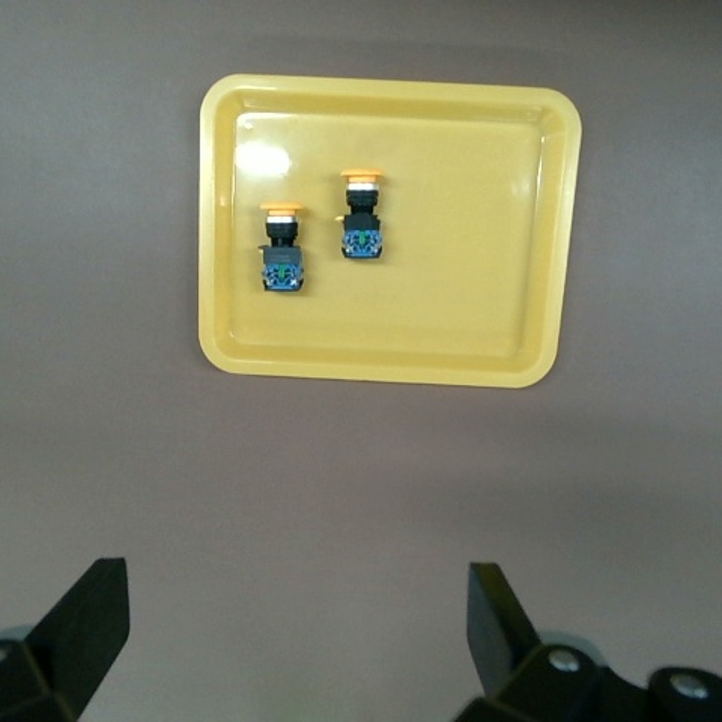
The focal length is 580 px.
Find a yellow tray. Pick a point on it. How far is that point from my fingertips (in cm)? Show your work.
Where the fingertips would meet: at (303, 575), depth ≈ 16.4 cm
Yellow tray: at (456, 304), depth ≈ 56.1 cm
Forward = object depth - fingertip depth = 56.1 - 16.4 = 39.7 cm
Right of the fingertips ≈ 12.1 cm
Down from the fingertips ≈ -11.6 cm
Straight-line distance = √(forward² + right² + down²) = √(39.7² + 12.1² + (-11.6)²) = 43.1 cm
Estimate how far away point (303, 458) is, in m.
0.591
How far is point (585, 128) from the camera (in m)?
0.528
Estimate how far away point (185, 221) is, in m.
0.552
